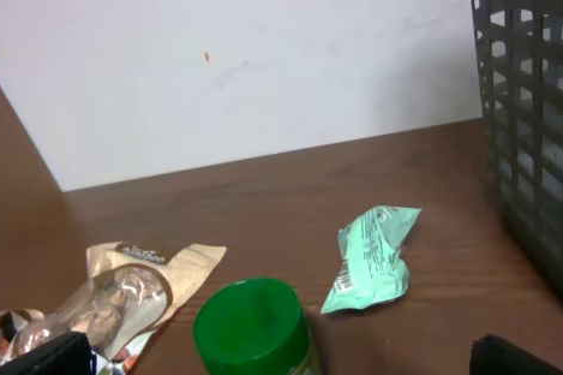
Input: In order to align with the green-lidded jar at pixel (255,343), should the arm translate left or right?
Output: Pretty sure it's left.
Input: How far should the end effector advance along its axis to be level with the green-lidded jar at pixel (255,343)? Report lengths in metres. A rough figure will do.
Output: The green-lidded jar at pixel (255,343) is 0.09 metres ahead.
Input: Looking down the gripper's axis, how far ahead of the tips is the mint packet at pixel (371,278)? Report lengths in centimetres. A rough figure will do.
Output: 17 centimetres from the fingertips.
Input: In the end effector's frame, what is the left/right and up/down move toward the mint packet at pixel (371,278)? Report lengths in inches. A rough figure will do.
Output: The alignment correction needed for the mint packet at pixel (371,278) in the gripper frame is 3 inches right and 4 inches down.
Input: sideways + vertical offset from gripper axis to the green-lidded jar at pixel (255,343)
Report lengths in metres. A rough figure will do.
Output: Aligning the claw with the green-lidded jar at pixel (255,343) in the gripper frame takes 0.01 metres left and 0.08 metres down.
